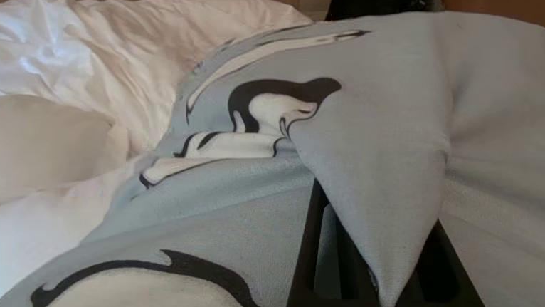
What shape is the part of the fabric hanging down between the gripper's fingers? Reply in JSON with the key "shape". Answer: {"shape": "triangular, tapering to a point at the bottom"}
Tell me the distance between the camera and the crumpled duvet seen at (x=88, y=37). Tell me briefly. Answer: Approximately 110.2 centimetres.
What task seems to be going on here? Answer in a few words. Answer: Gripping and moving fabric
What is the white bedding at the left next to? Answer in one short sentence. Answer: The white bedding is next to the grey-blue fabric with the printed pattern.
